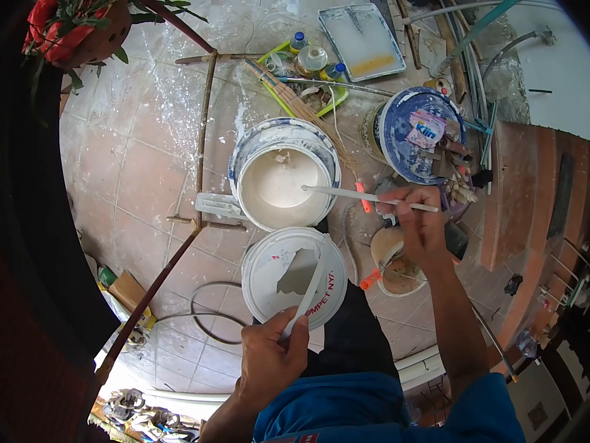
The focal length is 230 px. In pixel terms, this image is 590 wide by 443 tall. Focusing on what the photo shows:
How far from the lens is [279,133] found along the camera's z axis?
0.566m

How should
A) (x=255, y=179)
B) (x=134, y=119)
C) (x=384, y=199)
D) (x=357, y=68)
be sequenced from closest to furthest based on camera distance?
1. (x=384, y=199)
2. (x=255, y=179)
3. (x=357, y=68)
4. (x=134, y=119)

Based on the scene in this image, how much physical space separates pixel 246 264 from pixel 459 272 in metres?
1.497

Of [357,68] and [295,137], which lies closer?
[295,137]

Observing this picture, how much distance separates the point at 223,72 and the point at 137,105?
1.501 ft

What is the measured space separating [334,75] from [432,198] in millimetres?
688

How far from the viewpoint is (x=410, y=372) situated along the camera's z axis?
62.02 inches

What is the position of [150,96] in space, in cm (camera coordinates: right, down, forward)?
(-67.8, -59.9, 78.3)

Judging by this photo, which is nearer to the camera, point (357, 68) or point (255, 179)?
point (255, 179)

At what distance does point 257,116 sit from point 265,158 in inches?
16.94

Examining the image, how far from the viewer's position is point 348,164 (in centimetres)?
89.3

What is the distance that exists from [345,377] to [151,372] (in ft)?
8.256

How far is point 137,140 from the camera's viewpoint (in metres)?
0.857

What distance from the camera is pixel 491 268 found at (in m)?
1.052

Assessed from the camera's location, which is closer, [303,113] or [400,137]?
[400,137]

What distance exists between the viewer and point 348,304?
24.53 inches

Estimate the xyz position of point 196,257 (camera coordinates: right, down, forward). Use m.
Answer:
(-0.521, 0.187, 1.108)

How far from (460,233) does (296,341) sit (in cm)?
128.3

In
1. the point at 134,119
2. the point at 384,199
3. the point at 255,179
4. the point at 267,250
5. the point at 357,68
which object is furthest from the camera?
the point at 134,119

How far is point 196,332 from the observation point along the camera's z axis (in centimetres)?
134.0

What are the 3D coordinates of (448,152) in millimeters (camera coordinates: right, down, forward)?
(445, -203, 526)

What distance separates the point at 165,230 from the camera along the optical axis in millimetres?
1032

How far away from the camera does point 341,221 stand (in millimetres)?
1036
